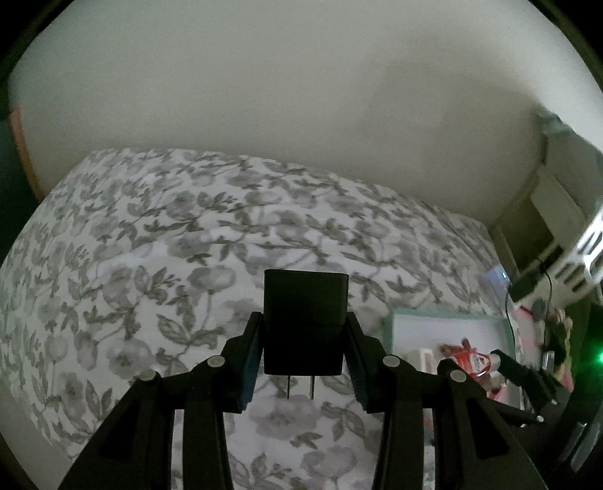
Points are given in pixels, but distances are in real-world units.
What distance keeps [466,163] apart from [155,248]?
0.703 m

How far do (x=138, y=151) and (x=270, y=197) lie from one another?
0.436 metres

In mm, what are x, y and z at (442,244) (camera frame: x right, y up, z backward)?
(304, 32, -429)

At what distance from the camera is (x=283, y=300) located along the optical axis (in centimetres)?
10.7

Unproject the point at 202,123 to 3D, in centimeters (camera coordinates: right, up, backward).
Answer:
(-23.9, 33.1, -45.8)

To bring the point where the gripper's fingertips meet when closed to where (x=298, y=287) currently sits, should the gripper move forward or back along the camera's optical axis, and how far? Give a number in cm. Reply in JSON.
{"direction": "back", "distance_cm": 2.3}

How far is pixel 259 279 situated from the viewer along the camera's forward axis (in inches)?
12.44

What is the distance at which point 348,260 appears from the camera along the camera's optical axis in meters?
0.348

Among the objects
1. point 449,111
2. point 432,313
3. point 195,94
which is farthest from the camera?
point 195,94

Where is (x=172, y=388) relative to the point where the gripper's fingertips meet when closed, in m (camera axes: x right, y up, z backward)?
(-0.045, -0.011, 0.067)

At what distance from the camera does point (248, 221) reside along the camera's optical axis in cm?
37.4

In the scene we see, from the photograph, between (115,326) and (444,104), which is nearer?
(115,326)

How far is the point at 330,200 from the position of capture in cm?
44.0

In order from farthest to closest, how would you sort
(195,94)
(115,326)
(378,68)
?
(195,94) > (378,68) > (115,326)

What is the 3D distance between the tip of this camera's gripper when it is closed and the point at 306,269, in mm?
202

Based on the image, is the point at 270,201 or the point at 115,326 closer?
the point at 115,326

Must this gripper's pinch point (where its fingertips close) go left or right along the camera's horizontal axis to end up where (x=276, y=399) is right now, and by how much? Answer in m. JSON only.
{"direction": "left", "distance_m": 0.027}

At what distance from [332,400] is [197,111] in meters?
0.627

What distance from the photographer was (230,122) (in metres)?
0.458

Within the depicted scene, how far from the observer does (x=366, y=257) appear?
0.366 metres

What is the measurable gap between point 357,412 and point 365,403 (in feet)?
0.712

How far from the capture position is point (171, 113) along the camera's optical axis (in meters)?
0.432

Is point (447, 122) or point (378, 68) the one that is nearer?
point (378, 68)

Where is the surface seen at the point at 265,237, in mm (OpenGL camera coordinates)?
(-53, 33, -351)

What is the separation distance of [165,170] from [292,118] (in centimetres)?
30.9

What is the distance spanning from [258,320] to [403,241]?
37.1 cm

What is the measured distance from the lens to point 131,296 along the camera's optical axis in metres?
0.261
